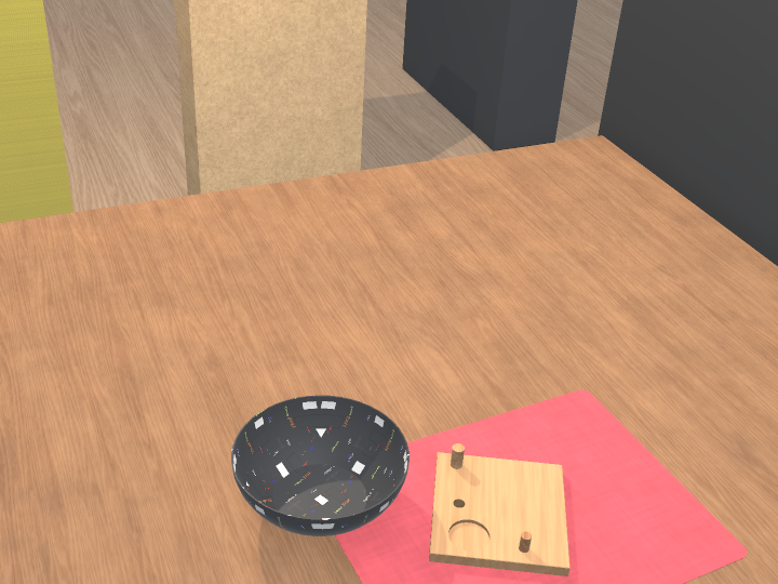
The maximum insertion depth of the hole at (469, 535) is 4 millimeters.
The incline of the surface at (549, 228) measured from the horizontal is 0°.
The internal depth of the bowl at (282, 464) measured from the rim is 55 millimeters.
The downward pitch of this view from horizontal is 34°.
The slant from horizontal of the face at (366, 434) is 59°.
